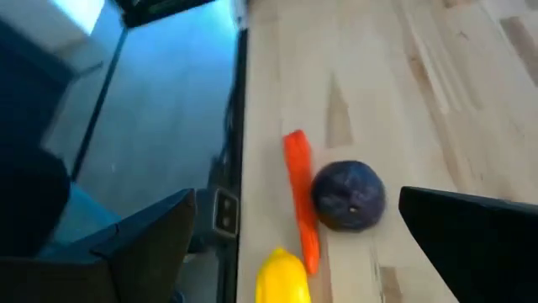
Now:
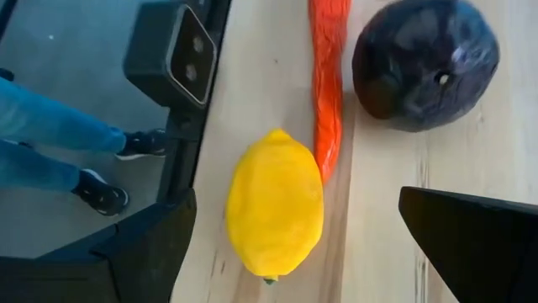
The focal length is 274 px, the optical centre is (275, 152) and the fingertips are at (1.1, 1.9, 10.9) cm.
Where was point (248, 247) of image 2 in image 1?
out of view
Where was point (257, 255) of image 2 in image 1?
out of view
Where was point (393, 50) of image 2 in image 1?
[325, 196]
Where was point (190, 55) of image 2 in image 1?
[224, 212]
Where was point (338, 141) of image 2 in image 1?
[317, 247]
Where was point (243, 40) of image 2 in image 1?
[252, 187]
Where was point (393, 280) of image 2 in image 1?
out of view
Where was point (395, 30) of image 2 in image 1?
[323, 186]
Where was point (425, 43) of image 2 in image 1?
[338, 191]
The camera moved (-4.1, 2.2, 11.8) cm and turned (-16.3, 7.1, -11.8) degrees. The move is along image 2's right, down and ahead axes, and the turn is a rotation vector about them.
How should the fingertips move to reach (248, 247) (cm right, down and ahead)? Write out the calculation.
Same point in image 1: out of view, so can't triangulate
Depth ≈ 12.1 cm
Right of the camera = (x - centre x) × depth / focal length = (248 - 275) × 12.1 / 274 = -1.2 cm
Down from the camera = (y - centre y) × depth / focal length = (247 - 152) × 12.1 / 274 = 4.2 cm
From the fingertips = (right, down, depth) - fingertips = (-1.2, 4.2, 12.1) - (1.1, 1.9, 10.9) = (-2.3, 2.3, 1.2) cm
Would the fingertips close on that exact spot? no
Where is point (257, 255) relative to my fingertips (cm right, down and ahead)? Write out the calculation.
Same point in image 1: out of view, so can't triangulate
Depth ≈ 12.0 cm
Right of the camera = (x - centre x) × depth / focal length = (257 - 275) × 12.0 / 274 = -0.8 cm
Down from the camera = (y - centre y) × depth / focal length = (255 - 152) × 12.0 / 274 = 4.5 cm
From the fingertips = (right, down, depth) - fingertips = (-0.8, 4.5, 12.0) - (1.1, 1.9, 10.9) = (-1.9, 2.6, 1.1) cm
Would the fingertips close on that exact spot? no
